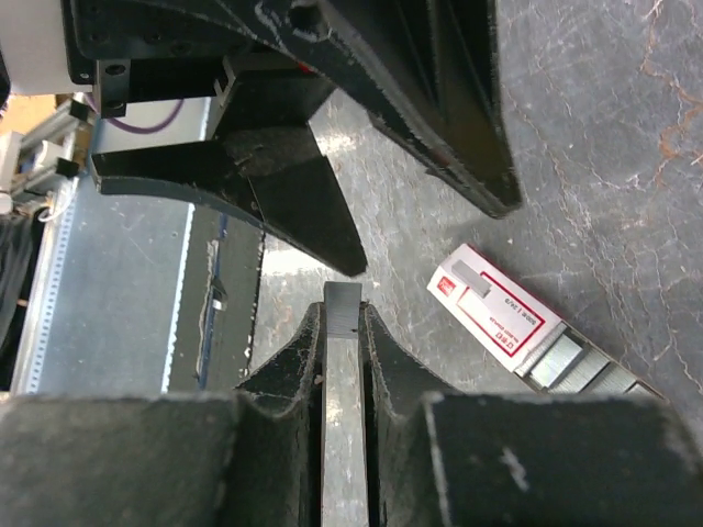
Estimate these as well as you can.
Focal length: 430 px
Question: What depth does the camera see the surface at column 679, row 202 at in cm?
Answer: 20.7

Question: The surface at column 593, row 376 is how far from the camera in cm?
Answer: 21.4

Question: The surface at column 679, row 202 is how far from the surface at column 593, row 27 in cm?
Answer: 11.7

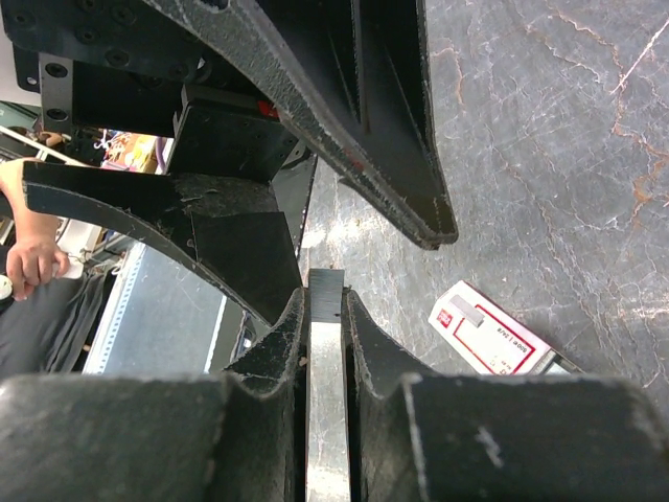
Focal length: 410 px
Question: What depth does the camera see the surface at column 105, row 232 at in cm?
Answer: 101.9

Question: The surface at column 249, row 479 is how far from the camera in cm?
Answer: 4.7

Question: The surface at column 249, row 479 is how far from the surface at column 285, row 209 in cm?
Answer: 44.7

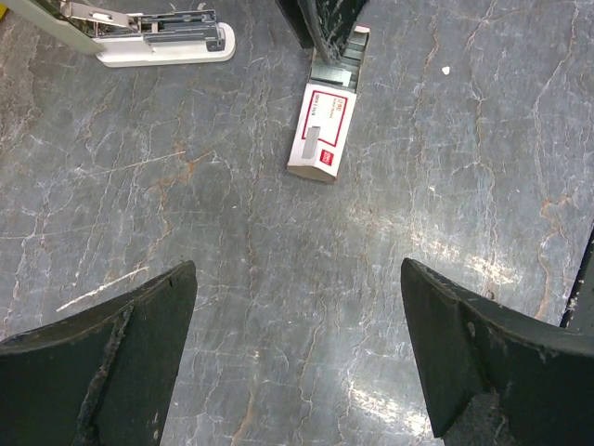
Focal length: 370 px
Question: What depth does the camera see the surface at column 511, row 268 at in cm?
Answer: 26.8

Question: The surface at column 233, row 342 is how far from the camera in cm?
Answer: 25.6

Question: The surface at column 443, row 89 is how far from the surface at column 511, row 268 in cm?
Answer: 14.8

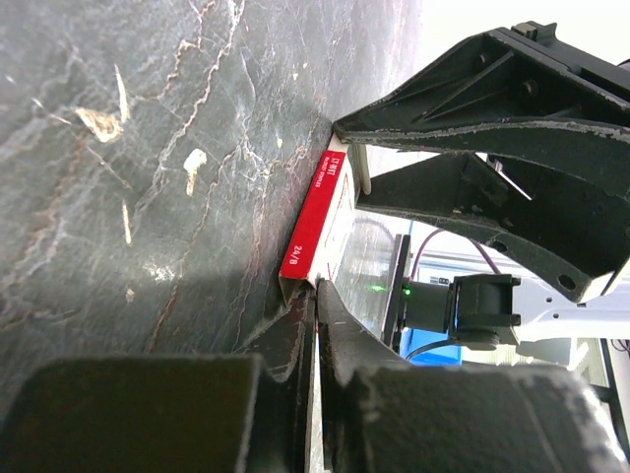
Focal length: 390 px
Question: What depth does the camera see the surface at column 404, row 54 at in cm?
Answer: 37.9

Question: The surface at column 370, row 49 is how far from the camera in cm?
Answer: 23.7

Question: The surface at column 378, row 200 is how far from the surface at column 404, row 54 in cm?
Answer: 24.4

